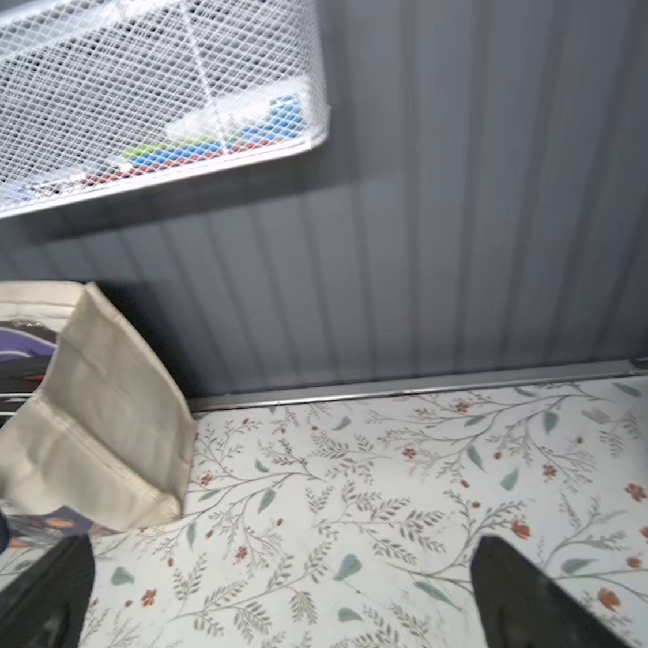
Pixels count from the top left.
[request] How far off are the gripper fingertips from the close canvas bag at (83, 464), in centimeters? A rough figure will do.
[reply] 35 cm
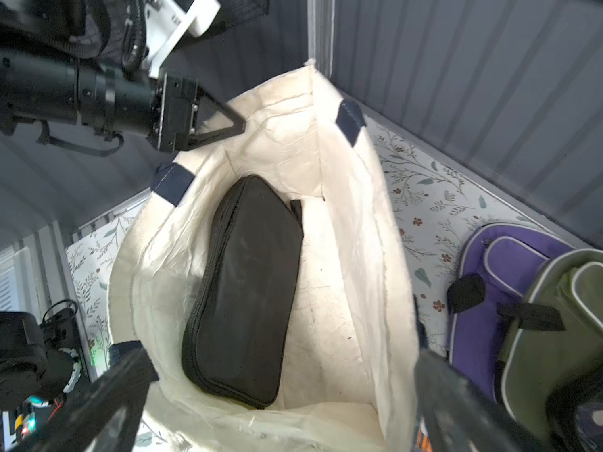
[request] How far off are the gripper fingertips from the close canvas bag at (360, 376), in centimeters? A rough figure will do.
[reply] 34 cm
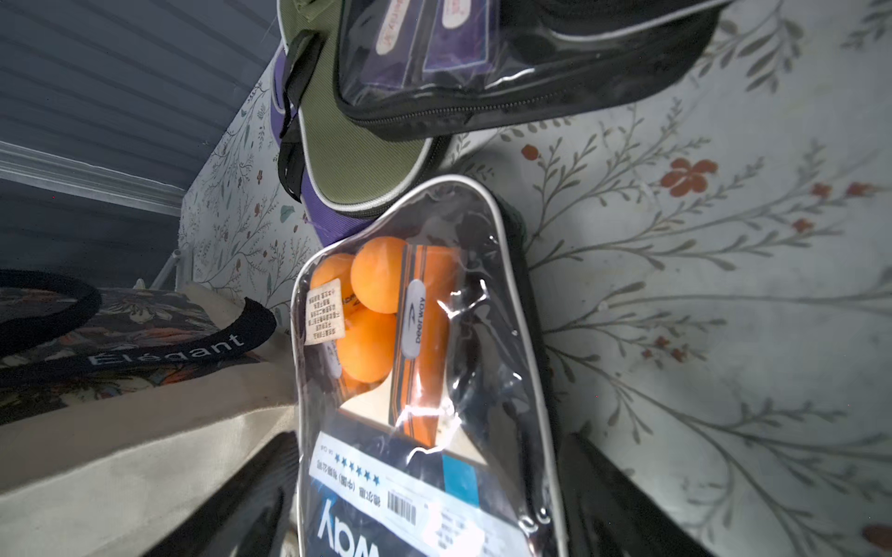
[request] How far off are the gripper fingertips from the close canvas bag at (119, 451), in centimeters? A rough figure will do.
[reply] 17 cm
